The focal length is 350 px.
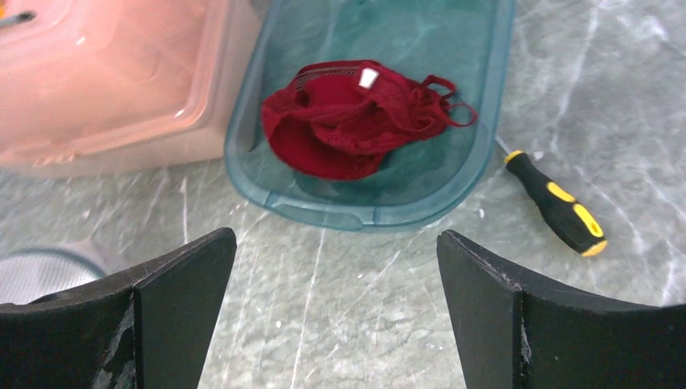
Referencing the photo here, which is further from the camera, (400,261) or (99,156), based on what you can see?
(99,156)

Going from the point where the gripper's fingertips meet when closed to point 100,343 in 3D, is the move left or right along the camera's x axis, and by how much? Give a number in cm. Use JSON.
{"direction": "left", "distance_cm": 4.5}

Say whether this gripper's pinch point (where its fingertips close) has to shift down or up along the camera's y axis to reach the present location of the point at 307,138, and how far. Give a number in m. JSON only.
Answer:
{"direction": "up", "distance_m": 0.071}

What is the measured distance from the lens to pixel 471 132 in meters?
0.349

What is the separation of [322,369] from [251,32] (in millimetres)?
386

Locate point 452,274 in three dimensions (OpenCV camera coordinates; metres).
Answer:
(0.037, 0.029, 0.127)

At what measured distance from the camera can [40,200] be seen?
0.554 metres

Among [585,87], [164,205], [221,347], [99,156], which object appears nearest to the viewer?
[585,87]

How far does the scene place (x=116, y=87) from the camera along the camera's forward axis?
296 mm

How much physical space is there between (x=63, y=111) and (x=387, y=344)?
14.60 inches

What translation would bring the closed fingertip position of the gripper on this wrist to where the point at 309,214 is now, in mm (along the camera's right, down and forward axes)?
(-27, -1, 141)

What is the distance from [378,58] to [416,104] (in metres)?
0.123

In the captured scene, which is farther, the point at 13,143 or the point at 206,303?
the point at 13,143

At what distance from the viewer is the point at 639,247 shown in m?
0.274

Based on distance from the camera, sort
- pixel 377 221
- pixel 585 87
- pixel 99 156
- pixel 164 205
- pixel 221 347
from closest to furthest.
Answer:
pixel 377 221 → pixel 585 87 → pixel 221 347 → pixel 99 156 → pixel 164 205

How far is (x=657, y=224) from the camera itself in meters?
0.275

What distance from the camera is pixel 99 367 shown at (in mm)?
70

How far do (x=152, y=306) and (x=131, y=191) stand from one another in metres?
0.479

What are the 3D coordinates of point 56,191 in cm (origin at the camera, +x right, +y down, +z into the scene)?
(-46.4, -0.2, 54.9)

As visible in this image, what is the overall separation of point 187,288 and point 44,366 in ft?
0.160

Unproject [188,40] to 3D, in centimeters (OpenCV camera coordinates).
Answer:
(-15.2, -14.4, 32.9)

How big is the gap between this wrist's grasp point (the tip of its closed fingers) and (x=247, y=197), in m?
0.188

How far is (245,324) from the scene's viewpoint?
1.204 ft

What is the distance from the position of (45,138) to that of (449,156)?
1.398ft

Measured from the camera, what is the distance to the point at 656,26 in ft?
1.060

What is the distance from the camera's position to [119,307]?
2.99 inches

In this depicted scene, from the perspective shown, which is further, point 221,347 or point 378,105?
point 221,347
